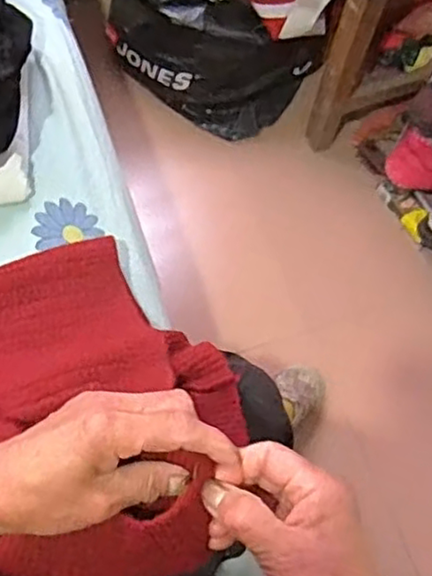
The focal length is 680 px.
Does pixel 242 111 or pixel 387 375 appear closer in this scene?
pixel 387 375

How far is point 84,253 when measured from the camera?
0.665 metres

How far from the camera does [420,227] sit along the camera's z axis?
1263 millimetres

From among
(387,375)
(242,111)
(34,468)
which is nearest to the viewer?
(34,468)

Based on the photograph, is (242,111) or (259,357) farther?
(242,111)

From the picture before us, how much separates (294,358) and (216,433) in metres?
0.807

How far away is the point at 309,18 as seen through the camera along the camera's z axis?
3.838 feet

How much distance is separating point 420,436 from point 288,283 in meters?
0.335

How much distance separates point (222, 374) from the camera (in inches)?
22.71

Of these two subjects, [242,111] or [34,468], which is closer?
[34,468]

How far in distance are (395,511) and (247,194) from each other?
624 mm

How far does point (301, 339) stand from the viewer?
3.877ft

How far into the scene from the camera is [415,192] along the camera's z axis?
4.331 ft

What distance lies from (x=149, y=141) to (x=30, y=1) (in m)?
0.545

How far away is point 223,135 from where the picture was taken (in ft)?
4.521

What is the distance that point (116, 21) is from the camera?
4.364 feet

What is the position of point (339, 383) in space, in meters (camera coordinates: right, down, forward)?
(0.204, 0.160, 1.159)

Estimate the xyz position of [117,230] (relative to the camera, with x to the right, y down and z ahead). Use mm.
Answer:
(-107, -63, 734)

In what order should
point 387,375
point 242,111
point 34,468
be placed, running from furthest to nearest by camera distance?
point 242,111
point 387,375
point 34,468

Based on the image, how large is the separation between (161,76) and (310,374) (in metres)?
0.645

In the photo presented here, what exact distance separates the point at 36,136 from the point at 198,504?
19.97 inches

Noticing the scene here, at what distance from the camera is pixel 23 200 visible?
27.50 inches

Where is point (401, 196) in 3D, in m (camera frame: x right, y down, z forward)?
(0.347, -0.173, 1.315)
